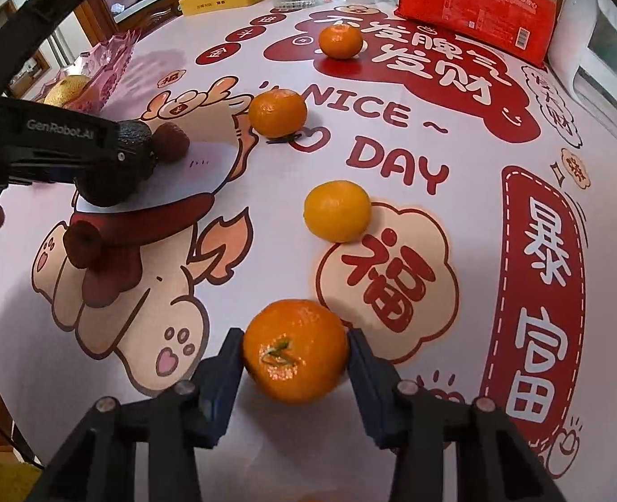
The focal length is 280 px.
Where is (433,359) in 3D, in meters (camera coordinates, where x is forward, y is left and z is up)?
(0.121, -0.064, -0.054)

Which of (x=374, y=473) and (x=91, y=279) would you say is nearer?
(x=374, y=473)

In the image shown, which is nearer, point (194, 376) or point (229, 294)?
point (194, 376)

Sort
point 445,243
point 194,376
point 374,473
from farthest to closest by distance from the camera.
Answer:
1. point 445,243
2. point 374,473
3. point 194,376

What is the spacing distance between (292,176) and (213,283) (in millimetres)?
82

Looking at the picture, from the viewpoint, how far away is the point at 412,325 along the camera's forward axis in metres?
0.13

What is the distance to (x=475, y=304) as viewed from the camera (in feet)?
0.43

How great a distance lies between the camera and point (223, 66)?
245 millimetres

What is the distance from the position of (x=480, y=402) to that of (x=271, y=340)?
0.07 meters

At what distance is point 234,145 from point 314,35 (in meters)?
0.22

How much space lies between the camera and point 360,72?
0.22m

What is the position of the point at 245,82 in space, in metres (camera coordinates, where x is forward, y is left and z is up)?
(0.223, 0.058, 0.162)

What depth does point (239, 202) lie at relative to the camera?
16.4 centimetres

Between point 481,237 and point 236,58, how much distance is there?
0.30m

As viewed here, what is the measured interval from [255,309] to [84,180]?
5.47 inches

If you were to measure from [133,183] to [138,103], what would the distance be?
165 mm

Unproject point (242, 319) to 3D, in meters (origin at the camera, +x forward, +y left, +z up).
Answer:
(0.134, 0.034, -0.035)

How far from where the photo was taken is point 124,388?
11.9 centimetres

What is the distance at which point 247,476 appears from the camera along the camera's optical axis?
3.95 inches

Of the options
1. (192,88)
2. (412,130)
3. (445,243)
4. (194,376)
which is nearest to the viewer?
(194,376)

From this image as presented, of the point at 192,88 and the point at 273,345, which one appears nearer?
the point at 273,345

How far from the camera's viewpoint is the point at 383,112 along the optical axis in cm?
19.5

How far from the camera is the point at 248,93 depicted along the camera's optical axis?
214mm
